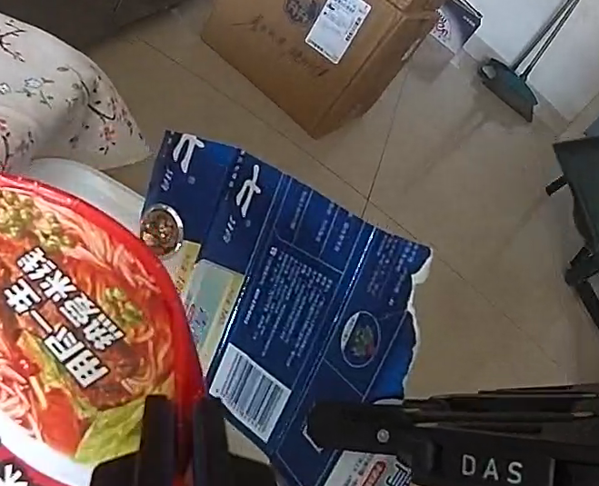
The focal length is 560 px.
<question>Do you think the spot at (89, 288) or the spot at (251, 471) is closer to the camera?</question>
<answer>The spot at (251, 471).</answer>
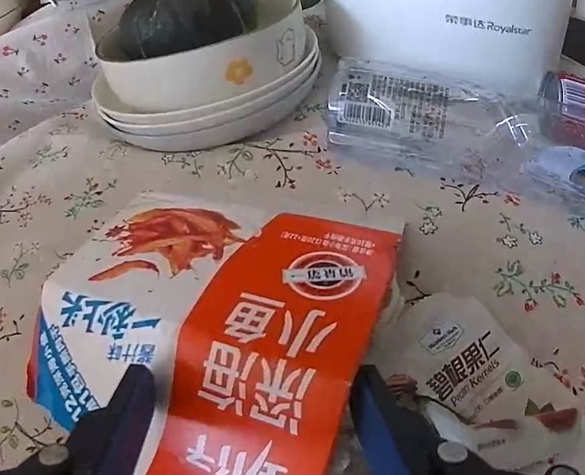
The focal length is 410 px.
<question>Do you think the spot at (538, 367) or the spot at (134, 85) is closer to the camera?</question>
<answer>The spot at (538, 367).</answer>
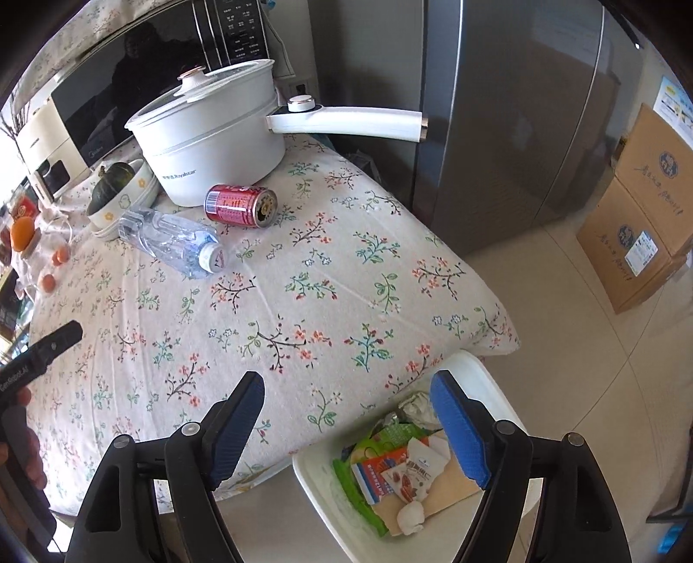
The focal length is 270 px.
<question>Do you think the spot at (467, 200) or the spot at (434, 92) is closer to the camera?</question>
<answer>The spot at (434, 92).</answer>
